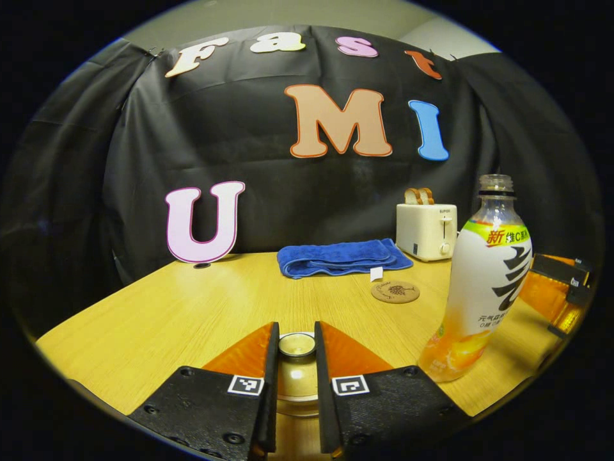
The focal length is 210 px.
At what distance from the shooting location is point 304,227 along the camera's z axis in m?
0.686

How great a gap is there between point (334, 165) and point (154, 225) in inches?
26.59

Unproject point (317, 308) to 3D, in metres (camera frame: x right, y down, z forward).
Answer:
(0.018, 0.137, 0.297)

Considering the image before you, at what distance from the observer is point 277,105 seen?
1.893 feet

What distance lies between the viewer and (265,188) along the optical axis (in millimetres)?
655

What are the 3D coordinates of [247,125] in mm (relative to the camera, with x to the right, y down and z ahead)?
(-199, -413, 598)

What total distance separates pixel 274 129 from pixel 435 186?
62.9 centimetres

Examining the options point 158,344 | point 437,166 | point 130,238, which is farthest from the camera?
point 437,166

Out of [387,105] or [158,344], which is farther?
[387,105]

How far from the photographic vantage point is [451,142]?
637 mm

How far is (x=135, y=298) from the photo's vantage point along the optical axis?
0.962ft

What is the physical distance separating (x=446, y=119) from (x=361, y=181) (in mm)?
575

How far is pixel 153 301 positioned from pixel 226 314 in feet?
0.573

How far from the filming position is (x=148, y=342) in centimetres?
16.8

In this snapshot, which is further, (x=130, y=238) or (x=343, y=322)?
(x=130, y=238)

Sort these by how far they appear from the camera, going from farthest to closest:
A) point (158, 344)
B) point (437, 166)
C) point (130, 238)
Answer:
point (437, 166), point (130, 238), point (158, 344)

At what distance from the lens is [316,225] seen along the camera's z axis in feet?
2.242

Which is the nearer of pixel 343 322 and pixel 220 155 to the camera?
pixel 343 322

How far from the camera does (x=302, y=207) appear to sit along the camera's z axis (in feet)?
2.184

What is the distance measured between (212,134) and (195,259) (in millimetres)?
499

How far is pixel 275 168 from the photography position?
635 mm

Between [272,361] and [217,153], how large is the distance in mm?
722

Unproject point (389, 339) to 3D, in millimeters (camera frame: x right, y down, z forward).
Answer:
(99, 143, 197)
